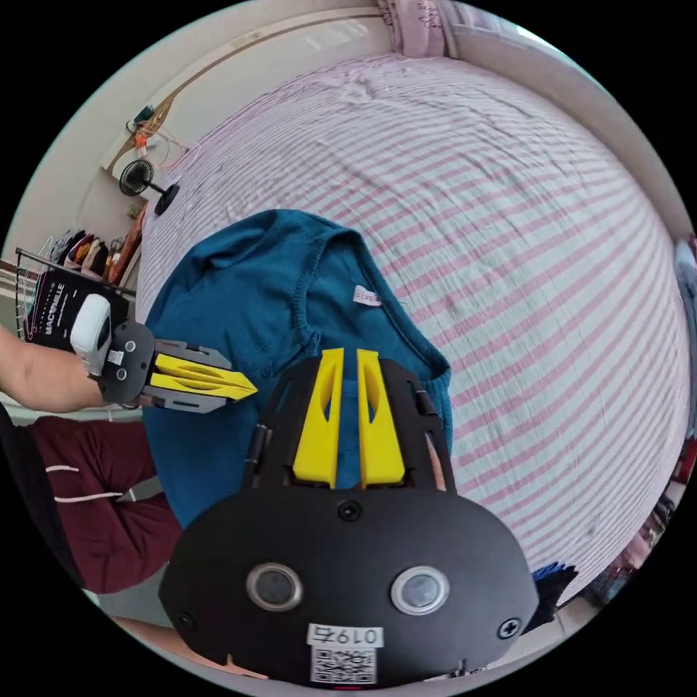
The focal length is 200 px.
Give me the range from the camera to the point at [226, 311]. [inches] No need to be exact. 11 in
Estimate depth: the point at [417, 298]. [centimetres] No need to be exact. 21 cm
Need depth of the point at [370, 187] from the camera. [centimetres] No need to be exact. 25 cm
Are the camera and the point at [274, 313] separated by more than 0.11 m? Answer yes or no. yes
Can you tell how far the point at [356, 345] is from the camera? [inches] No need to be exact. 9 in
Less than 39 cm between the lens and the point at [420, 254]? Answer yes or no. yes
